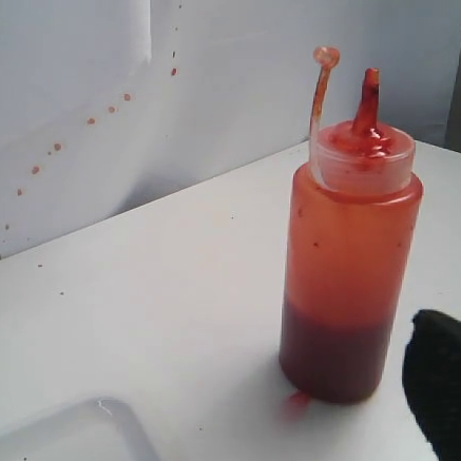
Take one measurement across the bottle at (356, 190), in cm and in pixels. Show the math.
True size ≈ 20.0 cm
Endpoints: (321, 398), (377, 70)
Apparent size = sqrt((377 - 321)^2 + (398 - 70)^2) = 333 px
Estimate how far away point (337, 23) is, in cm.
63.8
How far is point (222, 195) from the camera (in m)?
0.575
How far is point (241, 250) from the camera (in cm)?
48.3
